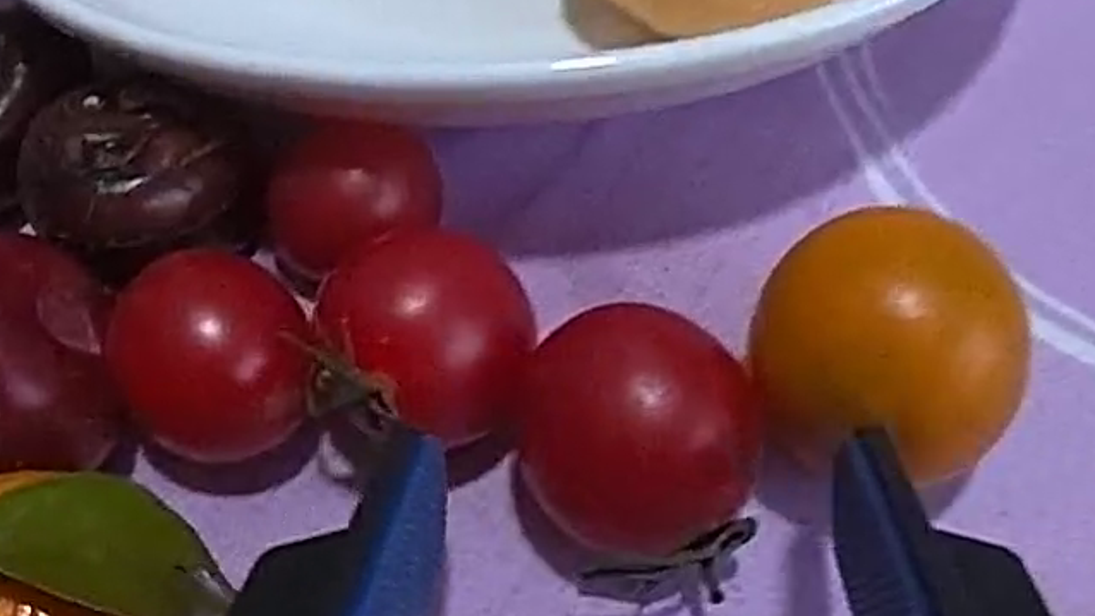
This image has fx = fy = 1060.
the red tomato at [635, 424] physical width (centimeters) ... 3.1
camera depth of the red tomato at [635, 424] (centimeters) ... 12.5
